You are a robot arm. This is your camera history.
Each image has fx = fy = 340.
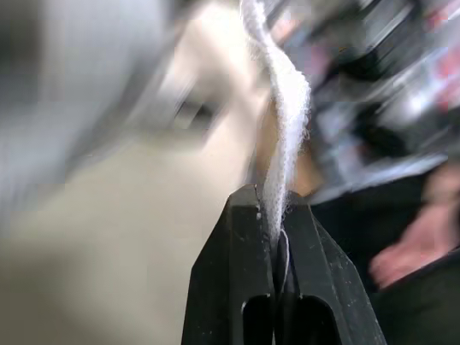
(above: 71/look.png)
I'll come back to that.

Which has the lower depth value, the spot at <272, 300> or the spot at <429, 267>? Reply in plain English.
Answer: Between the spot at <272, 300> and the spot at <429, 267>, the one that comes first in depth is the spot at <272, 300>.
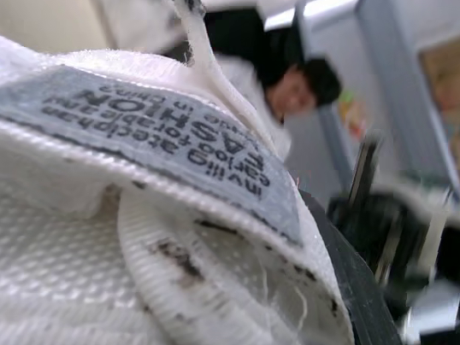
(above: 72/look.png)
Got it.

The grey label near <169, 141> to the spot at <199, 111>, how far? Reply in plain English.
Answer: Going straight from the grey label near <169, 141> to the spot at <199, 111> covers 1.0 cm.
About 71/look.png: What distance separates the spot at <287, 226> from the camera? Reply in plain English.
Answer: From the look of it, the spot at <287, 226> is 7.0 cm from the camera.
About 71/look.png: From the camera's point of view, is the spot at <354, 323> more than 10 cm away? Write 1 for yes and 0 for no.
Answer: 0
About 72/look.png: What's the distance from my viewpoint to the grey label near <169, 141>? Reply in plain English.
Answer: Seen from the camera, the grey label near <169, 141> lies at a depth of 5.3 cm.
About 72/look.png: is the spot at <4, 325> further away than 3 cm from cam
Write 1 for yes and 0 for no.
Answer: 1
